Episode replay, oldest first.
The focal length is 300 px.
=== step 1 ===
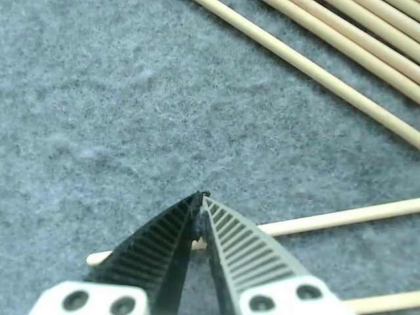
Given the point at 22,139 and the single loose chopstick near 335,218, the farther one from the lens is the point at 22,139.
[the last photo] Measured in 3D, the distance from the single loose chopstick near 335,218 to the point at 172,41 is 0.108 metres.
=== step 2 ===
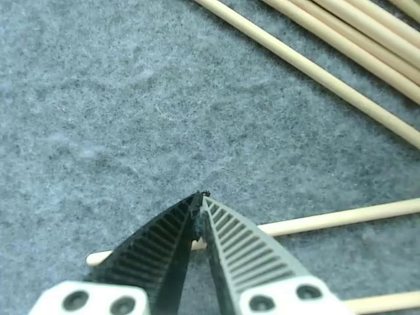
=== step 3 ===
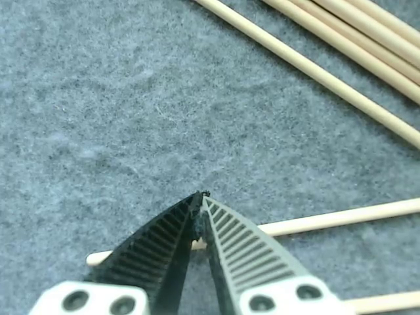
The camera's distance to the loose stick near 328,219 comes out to 0.123 metres.
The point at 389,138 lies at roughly 0.127 metres from the camera.
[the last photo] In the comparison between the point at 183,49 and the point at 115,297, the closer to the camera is the point at 115,297.
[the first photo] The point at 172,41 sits 0.142 metres from the camera.
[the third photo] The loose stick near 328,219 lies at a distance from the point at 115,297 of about 0.089 metres.
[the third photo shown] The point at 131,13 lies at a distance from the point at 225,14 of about 0.046 metres.
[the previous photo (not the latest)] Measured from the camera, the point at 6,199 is 0.143 metres away.
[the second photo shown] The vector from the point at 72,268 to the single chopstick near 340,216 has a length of 0.121 metres.
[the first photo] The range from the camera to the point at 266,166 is 0.132 metres.
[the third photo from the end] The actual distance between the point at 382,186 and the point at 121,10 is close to 0.145 metres.
